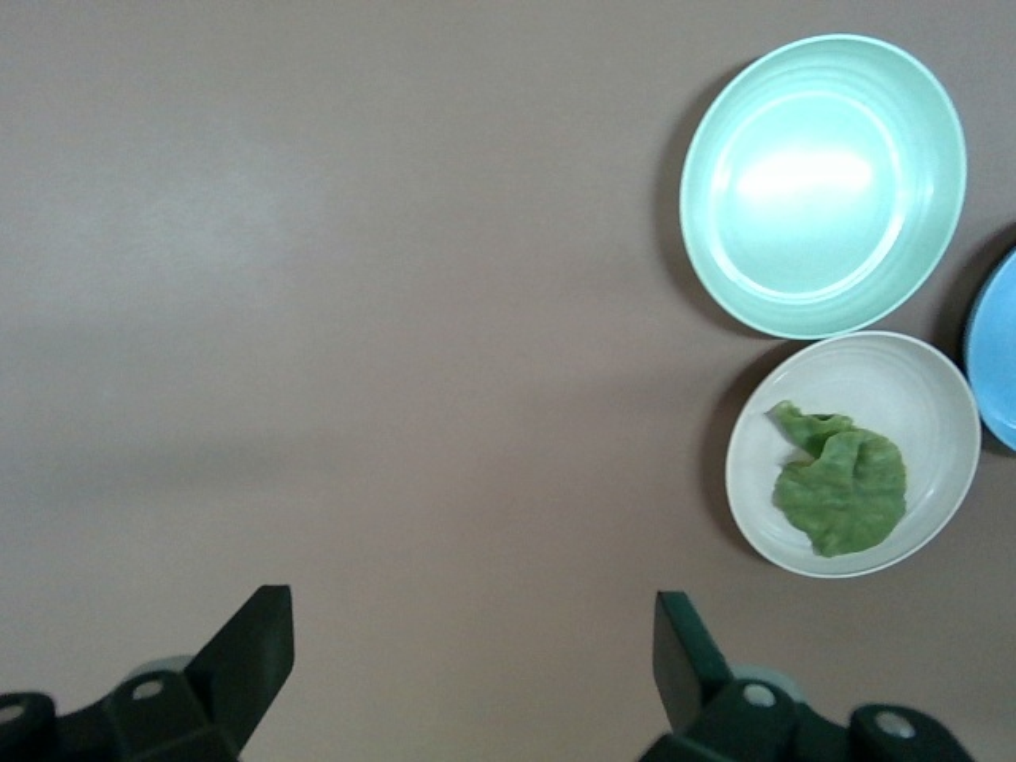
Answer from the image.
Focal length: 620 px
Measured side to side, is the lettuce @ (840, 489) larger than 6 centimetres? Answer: yep
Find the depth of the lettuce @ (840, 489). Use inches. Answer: 18.7 inches
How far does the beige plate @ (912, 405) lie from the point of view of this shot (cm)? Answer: 47.8 centimetres
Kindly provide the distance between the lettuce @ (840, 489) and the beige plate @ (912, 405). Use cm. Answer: 8.8 centimetres
